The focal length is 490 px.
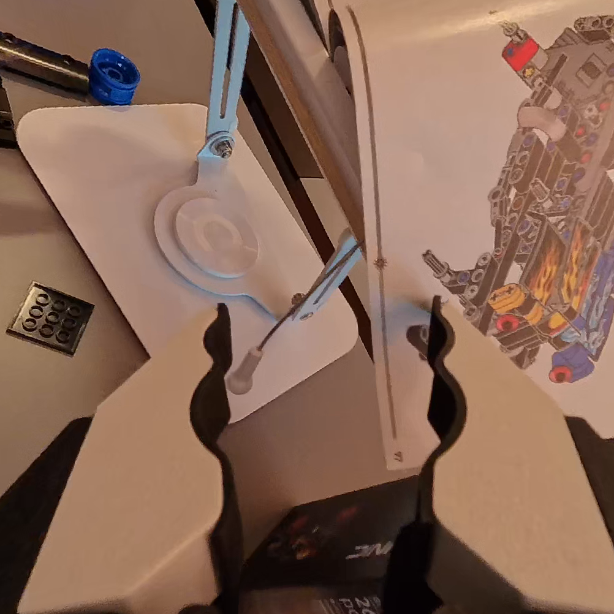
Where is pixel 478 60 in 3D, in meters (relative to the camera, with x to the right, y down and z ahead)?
(0.049, -0.068, 0.145)

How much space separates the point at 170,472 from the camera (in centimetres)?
7.8

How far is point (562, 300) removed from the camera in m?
0.15

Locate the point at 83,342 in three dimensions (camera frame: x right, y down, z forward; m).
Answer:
(-0.120, 0.022, 0.274)

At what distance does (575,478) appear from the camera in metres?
0.07

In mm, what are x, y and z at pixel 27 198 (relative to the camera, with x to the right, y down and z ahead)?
(-157, -58, 296)

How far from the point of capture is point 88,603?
0.194 feet

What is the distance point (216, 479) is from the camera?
2.99 inches

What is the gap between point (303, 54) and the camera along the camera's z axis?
7.32 inches

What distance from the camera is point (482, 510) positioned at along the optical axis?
6.9 centimetres

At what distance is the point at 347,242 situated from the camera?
23.6 cm

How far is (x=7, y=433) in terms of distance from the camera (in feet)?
0.76

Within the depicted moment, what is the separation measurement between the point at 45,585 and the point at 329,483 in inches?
10.71
